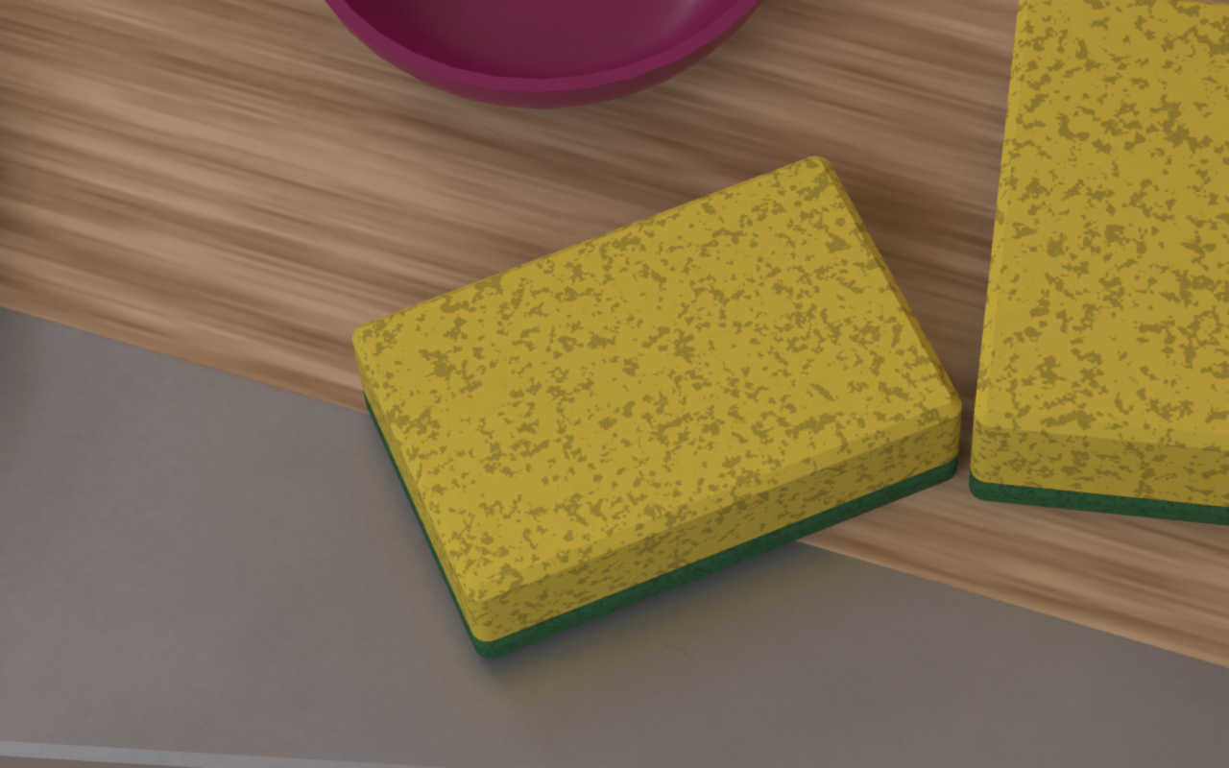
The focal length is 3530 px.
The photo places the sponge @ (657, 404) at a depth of 636 mm.
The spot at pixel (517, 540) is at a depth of 623 mm.
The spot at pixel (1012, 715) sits 630 mm from the camera.
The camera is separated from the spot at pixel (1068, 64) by 665 mm.
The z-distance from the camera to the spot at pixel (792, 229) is 654 mm.
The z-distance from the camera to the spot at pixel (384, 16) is 701 mm.
